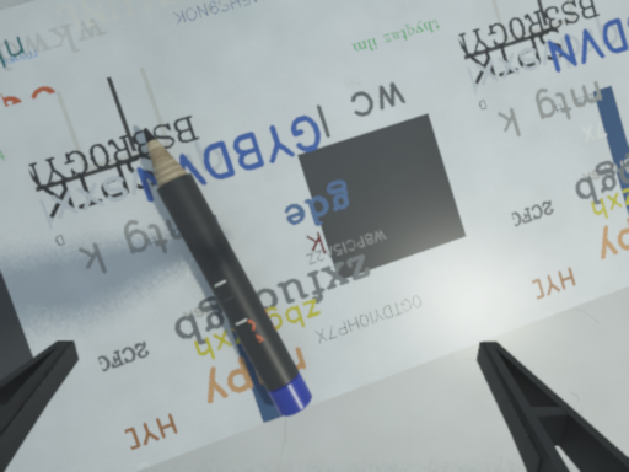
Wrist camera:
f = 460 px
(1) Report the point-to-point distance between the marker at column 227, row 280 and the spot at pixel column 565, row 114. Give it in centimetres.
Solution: 18.5 centimetres.
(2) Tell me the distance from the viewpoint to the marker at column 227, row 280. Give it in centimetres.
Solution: 20.0 centimetres.
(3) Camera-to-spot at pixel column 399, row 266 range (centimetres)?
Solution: 22.6 centimetres.
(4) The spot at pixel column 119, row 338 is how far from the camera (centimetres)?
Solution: 21.2 centimetres.
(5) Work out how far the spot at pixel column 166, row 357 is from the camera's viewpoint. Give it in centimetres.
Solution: 21.4 centimetres.
